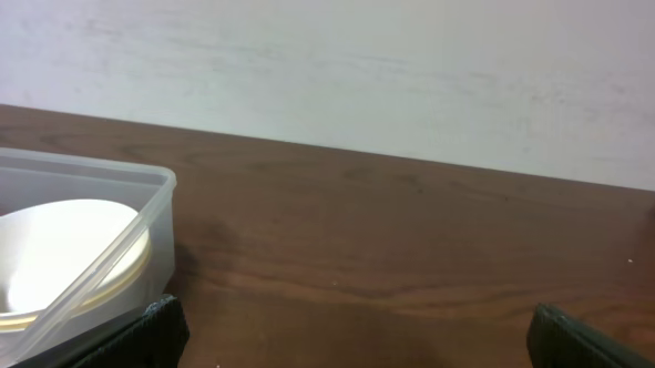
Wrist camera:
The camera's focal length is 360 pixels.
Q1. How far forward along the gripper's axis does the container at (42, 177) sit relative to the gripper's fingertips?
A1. Around 19.5 cm to go.

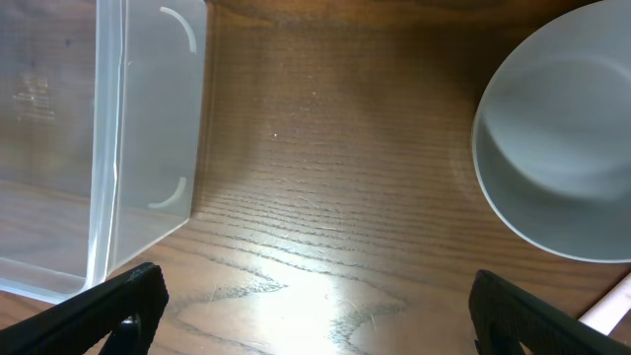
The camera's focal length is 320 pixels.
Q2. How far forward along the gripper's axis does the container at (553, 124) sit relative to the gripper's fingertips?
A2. Around 11.2 cm to go.

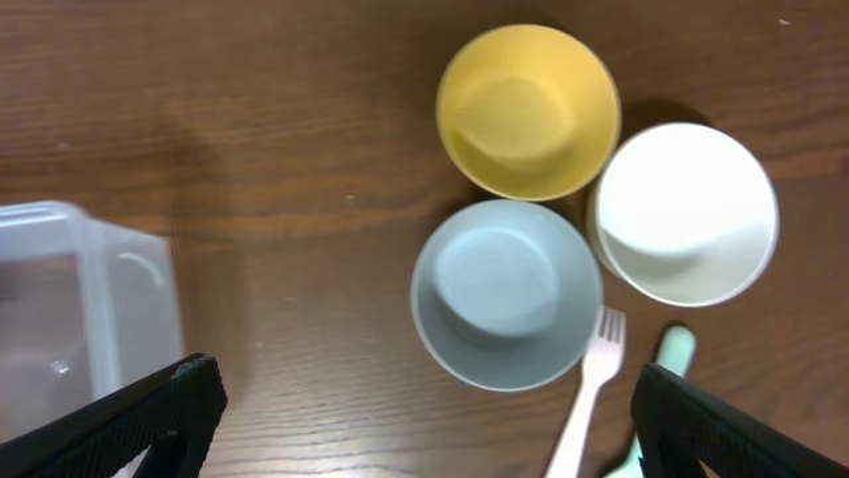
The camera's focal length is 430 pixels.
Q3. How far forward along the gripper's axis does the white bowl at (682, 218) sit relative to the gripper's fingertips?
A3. Around 22.8 cm to go.

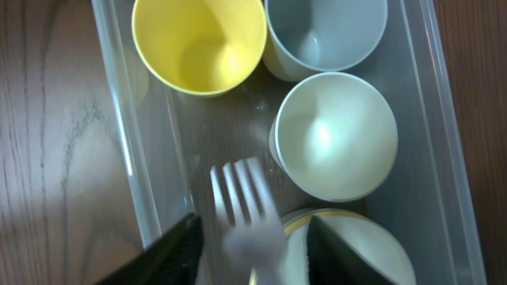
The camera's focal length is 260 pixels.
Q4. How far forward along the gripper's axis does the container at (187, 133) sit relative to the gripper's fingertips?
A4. Around 14.1 cm to go.

